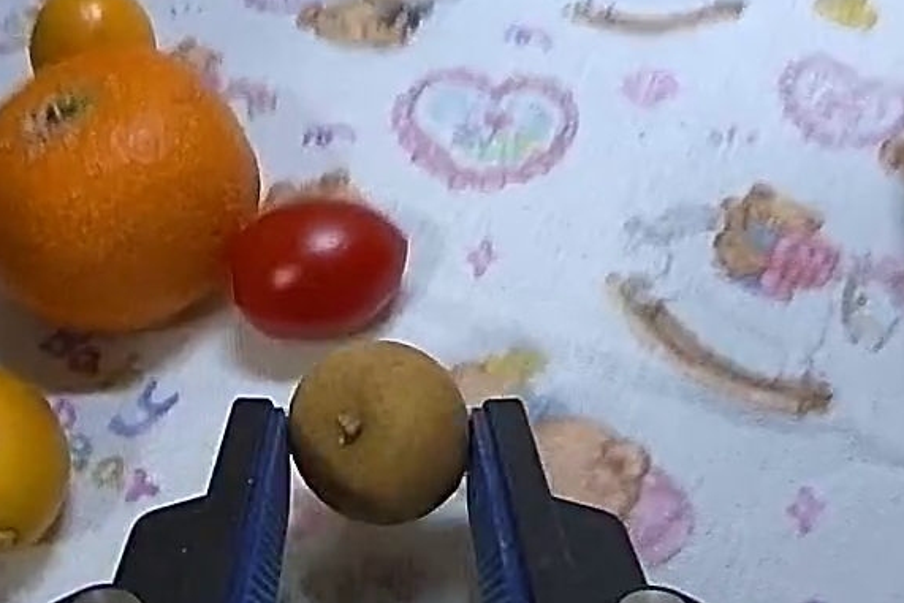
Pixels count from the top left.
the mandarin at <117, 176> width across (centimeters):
5
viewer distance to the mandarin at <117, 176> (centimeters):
14
